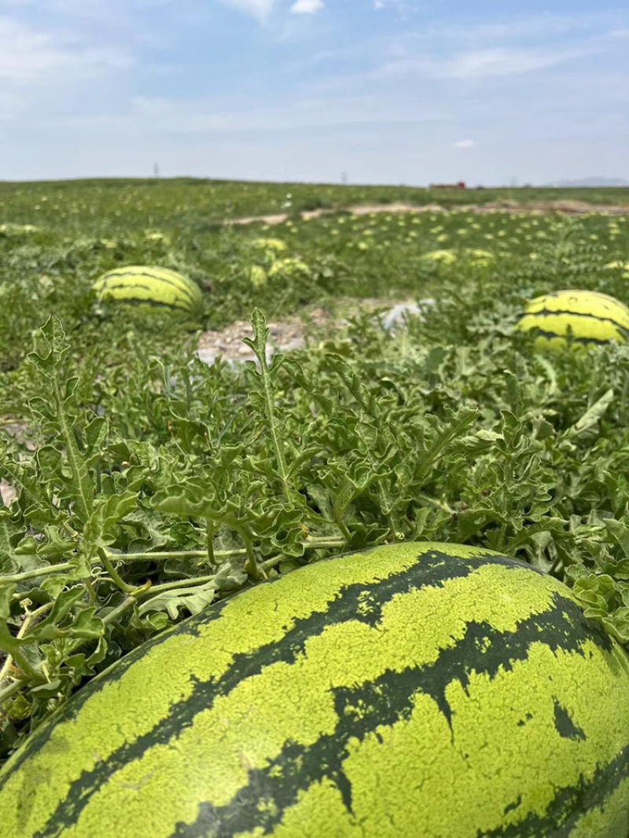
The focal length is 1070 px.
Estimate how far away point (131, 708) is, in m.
1.651
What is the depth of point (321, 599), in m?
1.721
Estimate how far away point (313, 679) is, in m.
1.658
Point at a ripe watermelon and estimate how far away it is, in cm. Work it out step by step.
Pixel: (150, 288)
Edge pixels: (96, 280), (200, 297)
Apparent size = √((200 − 96)² + (297 − 280)²) = 105 px
True size ≈ 34.0 cm
Distance = focal length × true size / apparent size = 1070 × 34.0 / 105 = 346.5 cm
